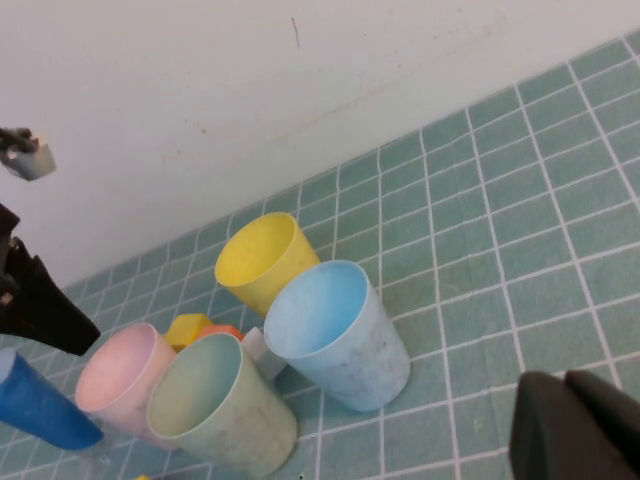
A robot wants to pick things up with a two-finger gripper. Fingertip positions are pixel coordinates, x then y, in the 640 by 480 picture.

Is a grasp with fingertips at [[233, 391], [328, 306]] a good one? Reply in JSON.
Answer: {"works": false, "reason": "finger_hits_object"}

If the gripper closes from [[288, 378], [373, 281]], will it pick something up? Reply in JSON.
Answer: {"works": true}

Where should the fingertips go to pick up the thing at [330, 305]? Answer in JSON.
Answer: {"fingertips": [[286, 376], [386, 289]]}

